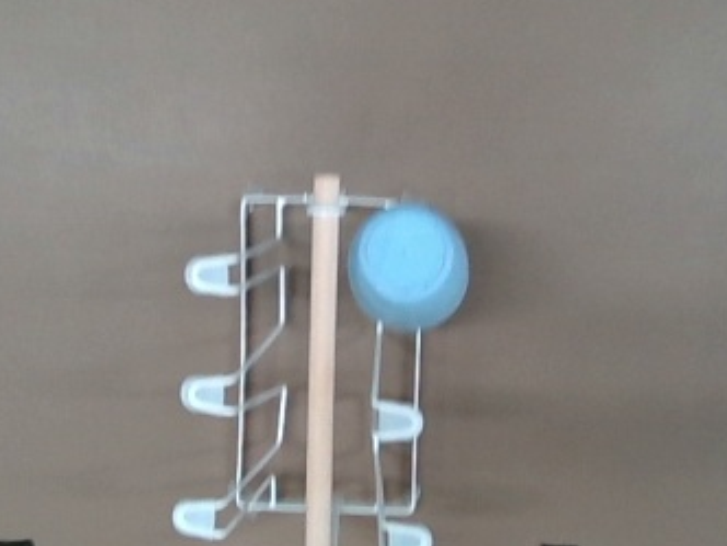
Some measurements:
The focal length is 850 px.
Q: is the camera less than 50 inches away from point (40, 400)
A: Yes
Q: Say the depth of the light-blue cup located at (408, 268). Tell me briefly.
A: Maybe 18.8 inches.
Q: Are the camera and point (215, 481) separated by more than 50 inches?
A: No
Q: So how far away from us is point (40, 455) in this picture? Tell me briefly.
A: Depth: 25.1 inches.
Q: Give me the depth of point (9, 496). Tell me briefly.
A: About 25.2 inches.
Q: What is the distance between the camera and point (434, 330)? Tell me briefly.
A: 24.8 inches from the camera.
